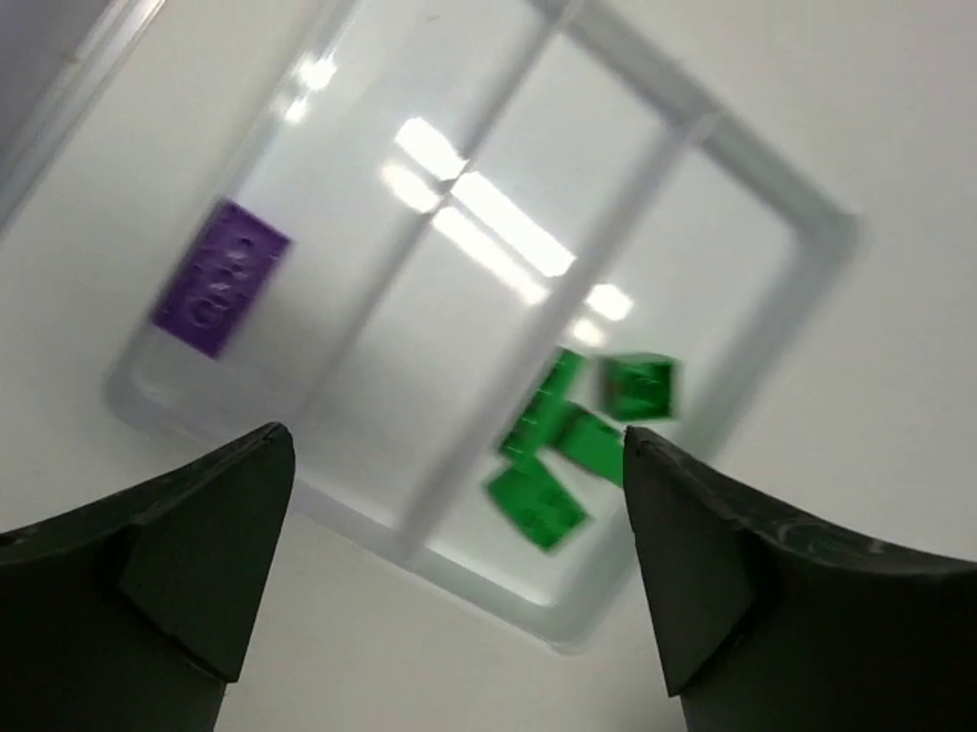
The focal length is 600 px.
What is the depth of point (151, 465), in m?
0.292
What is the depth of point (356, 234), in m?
0.286
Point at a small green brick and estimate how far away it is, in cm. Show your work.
Pixel: (527, 494)
Edge pixels: (507, 469), (566, 537)
Apparent size = √((566 − 507)² + (537 − 469)²) = 90 px
Actual size ≈ 4.8 cm
Depth = focal length × actual size / apparent size = 600 × 4.8 / 90 = 32.0 cm
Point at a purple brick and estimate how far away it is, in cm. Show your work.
Pixel: (232, 258)
Edge pixels: (183, 340), (256, 217)
Apparent size = √((256 − 183)² + (340 − 217)²) = 143 px
Actual size ≈ 6.3 cm
Depth = focal length × actual size / apparent size = 600 × 6.3 / 143 = 26.4 cm
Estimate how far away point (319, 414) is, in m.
0.299
